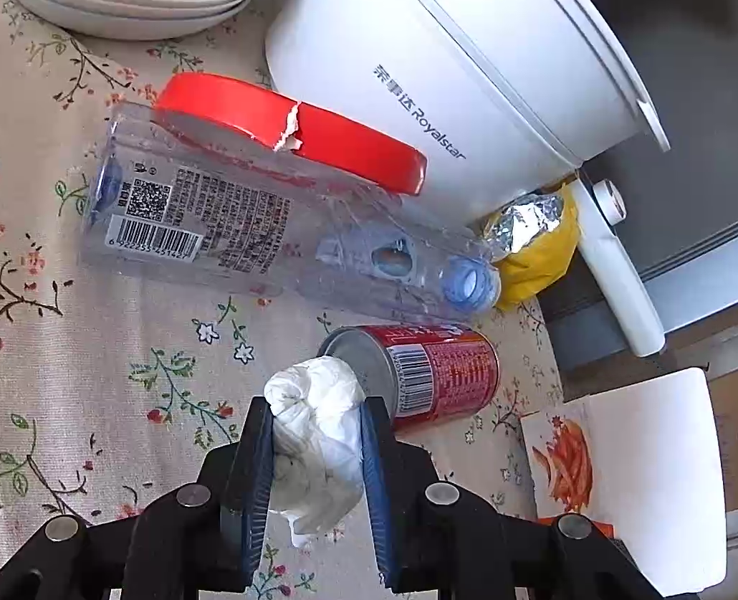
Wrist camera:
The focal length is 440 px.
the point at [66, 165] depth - 15.5 centimetres.
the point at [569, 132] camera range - 21.0 centimetres.
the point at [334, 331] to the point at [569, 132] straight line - 16.7 centimetres.
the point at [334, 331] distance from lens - 22.4 centimetres.
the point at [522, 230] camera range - 28.8 centimetres.
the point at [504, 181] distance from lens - 25.2 centimetres.
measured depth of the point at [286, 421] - 11.6 centimetres.
